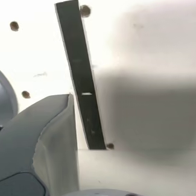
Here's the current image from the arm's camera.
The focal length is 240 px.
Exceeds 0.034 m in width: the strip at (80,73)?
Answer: No
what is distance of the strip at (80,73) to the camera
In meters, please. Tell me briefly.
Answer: Roughly 0.21 m.
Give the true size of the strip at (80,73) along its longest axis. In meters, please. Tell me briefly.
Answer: Approximately 0.15 m.
